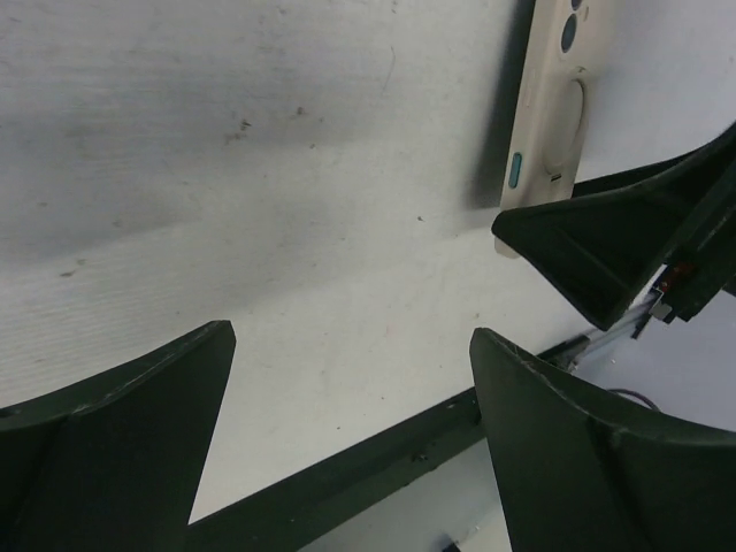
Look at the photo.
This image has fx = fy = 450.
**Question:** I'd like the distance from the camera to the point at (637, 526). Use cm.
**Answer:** 6.1

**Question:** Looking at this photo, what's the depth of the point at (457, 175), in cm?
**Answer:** 26.1

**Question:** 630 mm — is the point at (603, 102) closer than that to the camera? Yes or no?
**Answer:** yes

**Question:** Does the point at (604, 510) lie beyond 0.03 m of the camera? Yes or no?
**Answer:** yes

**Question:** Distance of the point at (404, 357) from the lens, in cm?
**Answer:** 34.3

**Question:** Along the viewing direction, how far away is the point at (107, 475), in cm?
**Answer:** 7.9

